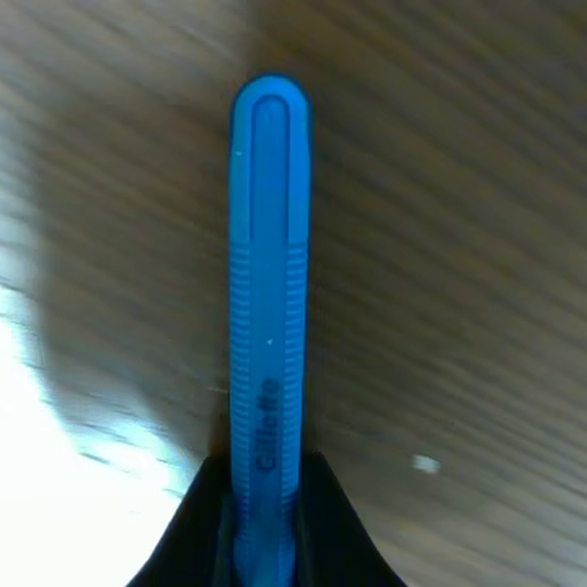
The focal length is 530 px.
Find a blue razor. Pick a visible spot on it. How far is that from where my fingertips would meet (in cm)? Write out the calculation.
Where the fingertips would meet: at (245, 482), depth ~ 9.5 cm
Blue razor: at (269, 181), depth ~ 6.7 cm
Ahead = object depth - fingertip depth = 6.7 - 9.5 = -2.8 cm
Right of the fingertips ~ 0.3 cm
Down from the fingertips ~ -4.8 cm
Total distance = sqrt(ahead**2 + right**2 + down**2) = sqrt((-2.8)**2 + 0.3**2 + (-4.8)**2) = 5.6 cm
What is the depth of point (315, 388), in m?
0.089
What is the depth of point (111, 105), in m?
0.071
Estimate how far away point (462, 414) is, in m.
0.092
